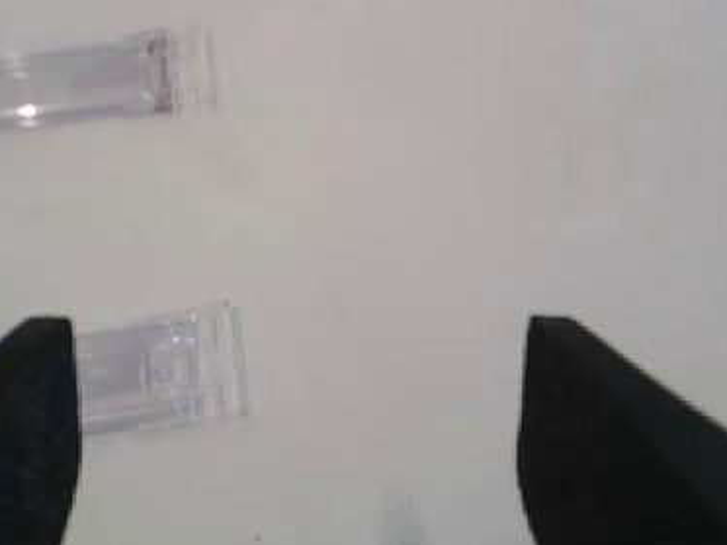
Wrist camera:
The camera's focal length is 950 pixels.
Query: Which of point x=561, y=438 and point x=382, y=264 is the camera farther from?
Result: point x=382, y=264
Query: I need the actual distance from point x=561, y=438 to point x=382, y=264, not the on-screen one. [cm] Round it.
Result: My estimate is 24 centimetres.
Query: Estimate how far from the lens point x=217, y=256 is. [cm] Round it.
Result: The depth is 35 centimetres.
